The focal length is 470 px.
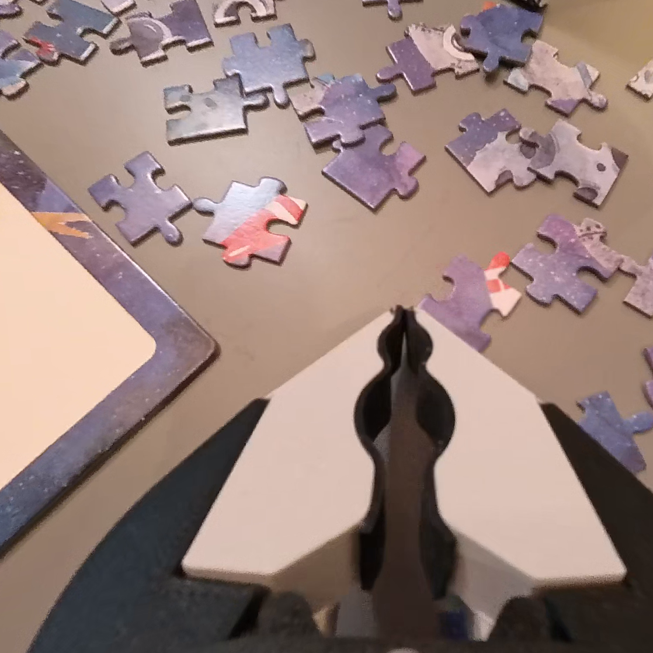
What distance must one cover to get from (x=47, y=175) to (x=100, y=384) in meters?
0.091

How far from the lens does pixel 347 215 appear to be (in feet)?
0.597

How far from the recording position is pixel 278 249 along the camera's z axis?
0.180 meters

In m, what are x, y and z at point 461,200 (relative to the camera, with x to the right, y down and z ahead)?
(0.054, -0.048, 0.176)

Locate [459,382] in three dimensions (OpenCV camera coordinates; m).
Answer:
(0.030, 0.012, 0.096)

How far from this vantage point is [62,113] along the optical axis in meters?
0.219

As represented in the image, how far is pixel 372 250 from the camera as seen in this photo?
0.175 m

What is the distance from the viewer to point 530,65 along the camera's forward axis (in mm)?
191

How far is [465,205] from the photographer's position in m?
0.175

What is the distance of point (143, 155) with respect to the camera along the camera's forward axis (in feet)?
0.670

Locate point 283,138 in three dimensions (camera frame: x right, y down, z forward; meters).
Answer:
(-0.013, -0.075, 0.199)

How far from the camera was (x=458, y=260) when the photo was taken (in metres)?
0.167

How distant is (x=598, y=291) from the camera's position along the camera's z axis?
0.155m

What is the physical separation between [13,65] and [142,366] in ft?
0.493
